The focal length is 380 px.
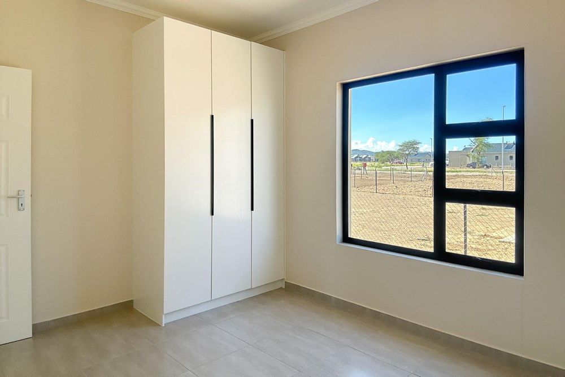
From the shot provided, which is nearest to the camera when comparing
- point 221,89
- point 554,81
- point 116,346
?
point 554,81

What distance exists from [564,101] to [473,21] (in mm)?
833

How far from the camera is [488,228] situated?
272cm

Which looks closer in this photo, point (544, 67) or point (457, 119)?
point (544, 67)

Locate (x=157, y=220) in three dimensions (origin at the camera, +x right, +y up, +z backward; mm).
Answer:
(-1060, -273, -3207)

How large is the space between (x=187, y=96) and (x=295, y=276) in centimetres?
211

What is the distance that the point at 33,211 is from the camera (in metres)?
2.98

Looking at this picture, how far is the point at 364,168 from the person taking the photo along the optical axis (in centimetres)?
353

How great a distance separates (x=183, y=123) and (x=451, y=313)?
2600 millimetres

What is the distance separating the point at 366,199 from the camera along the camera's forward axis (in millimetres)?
3512

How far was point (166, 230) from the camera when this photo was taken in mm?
3129

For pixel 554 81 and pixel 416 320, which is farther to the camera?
pixel 416 320

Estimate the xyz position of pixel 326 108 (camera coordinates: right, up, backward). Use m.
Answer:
(0.42, 0.78, -3.67)

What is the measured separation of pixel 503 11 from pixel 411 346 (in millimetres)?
2429

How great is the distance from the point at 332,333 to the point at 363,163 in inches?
60.1

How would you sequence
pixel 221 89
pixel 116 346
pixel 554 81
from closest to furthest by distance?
1. pixel 554 81
2. pixel 116 346
3. pixel 221 89

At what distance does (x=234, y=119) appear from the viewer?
11.8 ft

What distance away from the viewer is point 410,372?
2.45 m

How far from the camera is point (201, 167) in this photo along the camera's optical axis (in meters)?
3.36

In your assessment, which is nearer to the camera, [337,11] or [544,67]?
[544,67]

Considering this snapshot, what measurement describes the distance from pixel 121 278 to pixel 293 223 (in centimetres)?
175

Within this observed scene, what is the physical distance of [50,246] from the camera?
3078 mm

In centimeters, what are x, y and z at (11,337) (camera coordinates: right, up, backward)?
(-201, -110, -280)
